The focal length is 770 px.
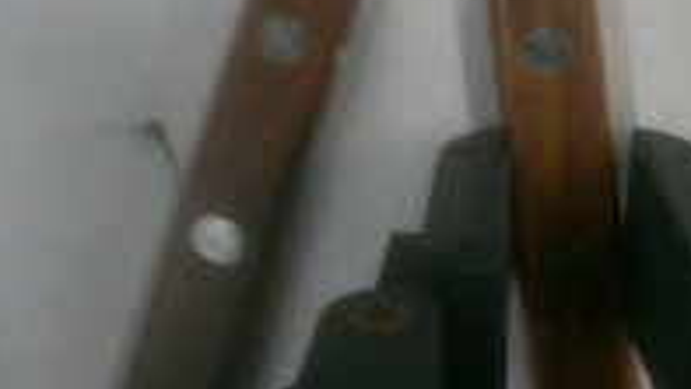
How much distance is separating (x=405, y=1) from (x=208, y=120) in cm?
3.2

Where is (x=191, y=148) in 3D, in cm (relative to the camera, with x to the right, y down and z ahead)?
(-2.1, -0.7, 11.3)

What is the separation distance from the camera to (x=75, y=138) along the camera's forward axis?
11.5 centimetres

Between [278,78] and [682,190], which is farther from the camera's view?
[278,78]

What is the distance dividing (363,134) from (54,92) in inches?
1.66

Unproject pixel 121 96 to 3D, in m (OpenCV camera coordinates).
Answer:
(-0.030, -0.014, 0.112)

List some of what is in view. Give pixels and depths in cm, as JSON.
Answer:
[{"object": "wood-handled fork", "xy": [236, 180], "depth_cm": 11.0}, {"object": "knife", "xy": [555, 155], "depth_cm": 8.4}]

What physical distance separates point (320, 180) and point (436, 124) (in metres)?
0.018

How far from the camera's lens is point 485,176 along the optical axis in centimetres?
8.2

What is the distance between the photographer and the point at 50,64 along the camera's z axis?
112 millimetres

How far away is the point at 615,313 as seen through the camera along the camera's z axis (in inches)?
3.35

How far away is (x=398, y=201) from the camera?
112mm

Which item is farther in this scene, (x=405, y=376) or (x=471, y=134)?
(x=471, y=134)

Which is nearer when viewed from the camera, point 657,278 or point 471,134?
point 657,278

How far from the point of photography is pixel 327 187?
112mm

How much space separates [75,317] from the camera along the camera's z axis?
121 millimetres

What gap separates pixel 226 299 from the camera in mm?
98
